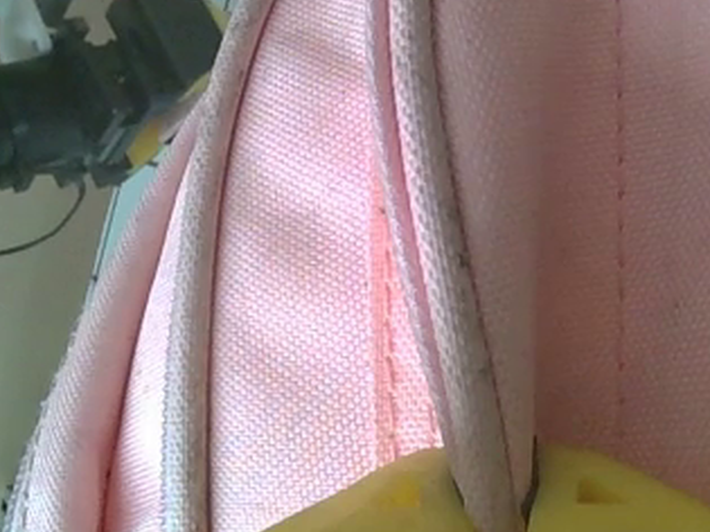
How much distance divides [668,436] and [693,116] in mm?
38

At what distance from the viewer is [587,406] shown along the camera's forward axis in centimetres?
10.2

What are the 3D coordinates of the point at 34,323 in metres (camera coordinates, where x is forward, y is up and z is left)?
(0.776, -0.044, 0.257)

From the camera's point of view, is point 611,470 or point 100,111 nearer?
point 611,470

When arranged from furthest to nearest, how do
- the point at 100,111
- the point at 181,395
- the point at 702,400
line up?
1. the point at 100,111
2. the point at 181,395
3. the point at 702,400

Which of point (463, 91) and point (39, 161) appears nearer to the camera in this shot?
point (463, 91)

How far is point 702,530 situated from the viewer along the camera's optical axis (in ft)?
0.232

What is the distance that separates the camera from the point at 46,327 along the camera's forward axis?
0.781 metres

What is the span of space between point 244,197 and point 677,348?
6.0cm

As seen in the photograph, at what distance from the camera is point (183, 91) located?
1.543 feet

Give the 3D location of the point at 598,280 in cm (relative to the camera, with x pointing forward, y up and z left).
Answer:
(10.5, -0.2, -2.9)

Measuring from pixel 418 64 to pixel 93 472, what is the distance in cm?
7.8

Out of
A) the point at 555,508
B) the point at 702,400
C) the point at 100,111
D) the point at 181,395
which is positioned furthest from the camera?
the point at 100,111

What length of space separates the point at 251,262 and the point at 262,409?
0.019 m

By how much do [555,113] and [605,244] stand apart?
0.056ft

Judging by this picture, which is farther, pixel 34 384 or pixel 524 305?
pixel 34 384

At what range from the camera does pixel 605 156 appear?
106 mm

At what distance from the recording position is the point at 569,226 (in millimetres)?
105

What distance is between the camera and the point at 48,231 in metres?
0.759

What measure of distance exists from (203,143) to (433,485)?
0.061 meters

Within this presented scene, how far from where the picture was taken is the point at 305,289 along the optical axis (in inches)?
4.59

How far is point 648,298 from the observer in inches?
4.06

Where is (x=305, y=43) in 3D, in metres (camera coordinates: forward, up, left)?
(0.121, 0.030, 0.007)
